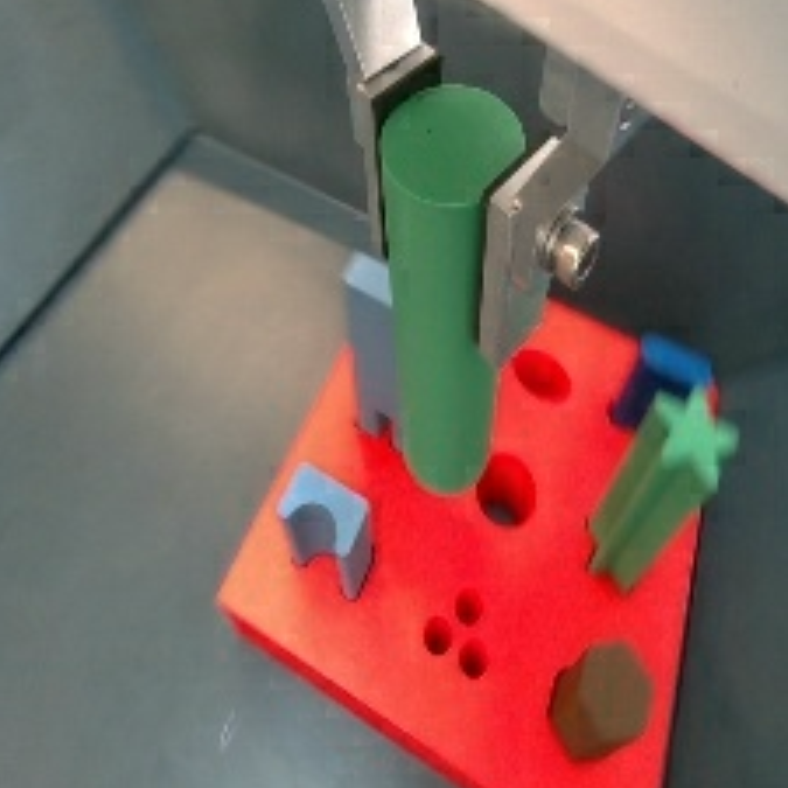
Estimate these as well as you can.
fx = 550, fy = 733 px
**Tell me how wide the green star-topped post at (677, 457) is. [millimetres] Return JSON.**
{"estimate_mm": 38}

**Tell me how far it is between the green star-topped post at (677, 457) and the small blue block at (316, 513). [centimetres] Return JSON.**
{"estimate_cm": 16.5}

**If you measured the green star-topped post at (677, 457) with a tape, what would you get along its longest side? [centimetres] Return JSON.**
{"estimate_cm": 9.9}

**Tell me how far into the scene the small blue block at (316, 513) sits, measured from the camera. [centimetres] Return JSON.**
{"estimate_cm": 26.9}

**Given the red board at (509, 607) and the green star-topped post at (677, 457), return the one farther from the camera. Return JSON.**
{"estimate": "red board"}

